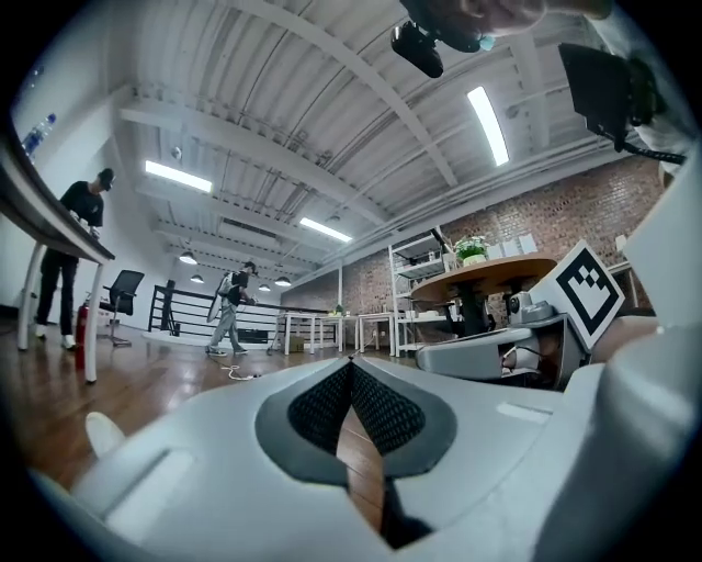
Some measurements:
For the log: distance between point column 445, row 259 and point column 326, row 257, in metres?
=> 4.276 metres
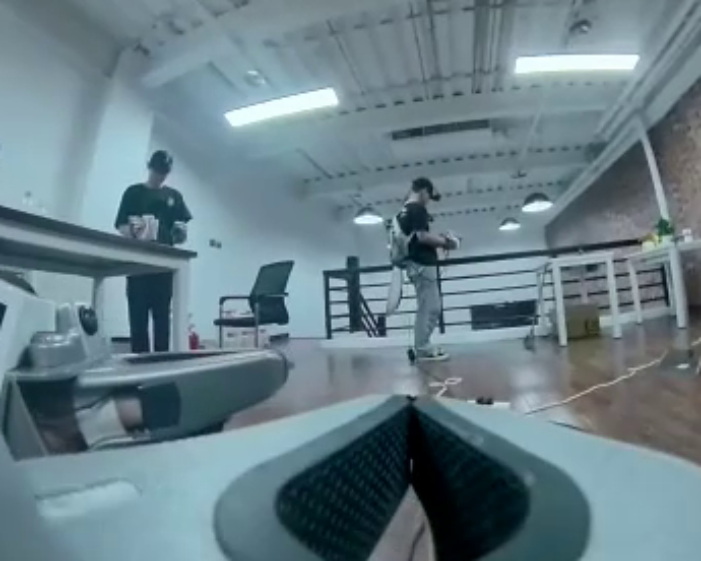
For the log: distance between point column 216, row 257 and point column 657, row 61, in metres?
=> 5.647 metres
